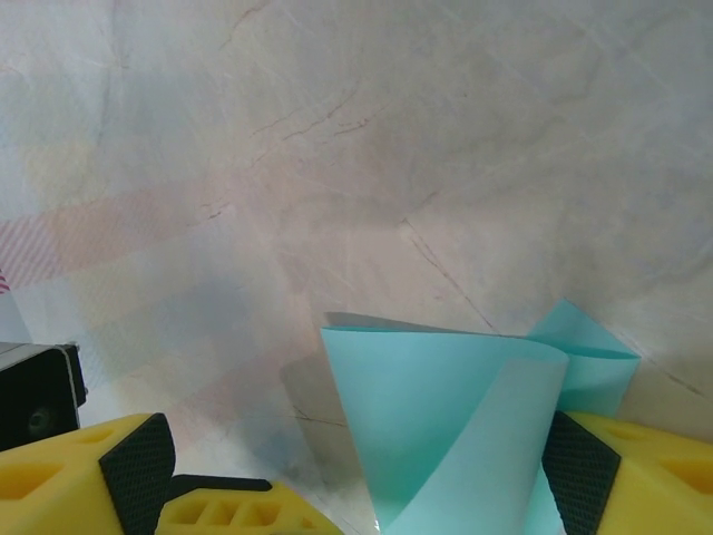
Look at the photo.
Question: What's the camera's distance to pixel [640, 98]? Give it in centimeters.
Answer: It's 6.4 centimeters away.

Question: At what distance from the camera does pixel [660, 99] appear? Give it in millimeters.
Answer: I'd estimate 63 millimeters.

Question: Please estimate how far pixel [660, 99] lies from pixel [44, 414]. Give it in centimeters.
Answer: Somewhere around 16.6 centimeters.

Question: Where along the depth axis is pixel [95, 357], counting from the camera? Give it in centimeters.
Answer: Estimated at 34.8 centimeters.

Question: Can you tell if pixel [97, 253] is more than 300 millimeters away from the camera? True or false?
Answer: false

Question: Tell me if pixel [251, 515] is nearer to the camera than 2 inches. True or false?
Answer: false

